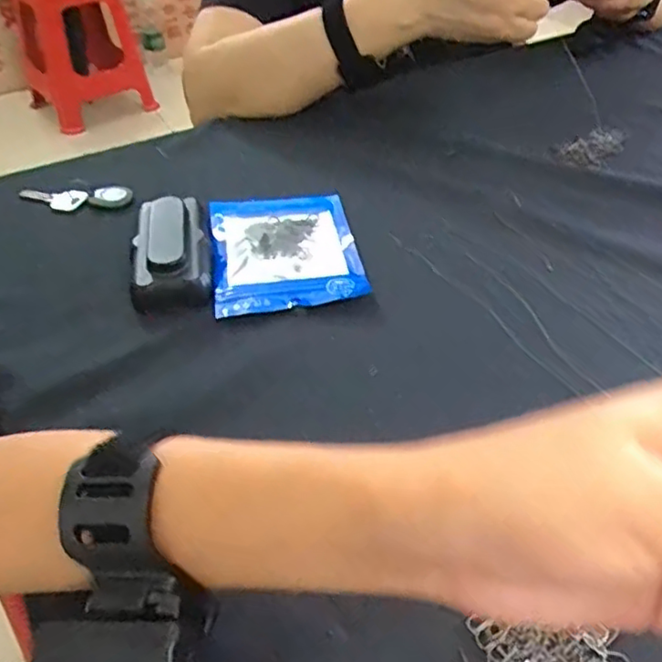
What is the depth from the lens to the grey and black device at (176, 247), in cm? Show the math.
Opposite edges: (171, 196), (171, 307)
Actual span across the view ≈ 7.8 cm
Span in pixels = 307 - 196 = 111 px
Focal length ≈ 660 px
Depth = focal length * actual span / span in pixels = 660 * 7.8 / 111 = 46.4 cm
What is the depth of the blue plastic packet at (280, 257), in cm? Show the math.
Opposite edges: (213, 286), (371, 286)
Actual span across the view ≈ 11.5 cm
Span in pixels = 371 - 213 = 158 px
Depth = focal length * actual span / span in pixels = 660 * 11.5 / 158 = 48.0 cm
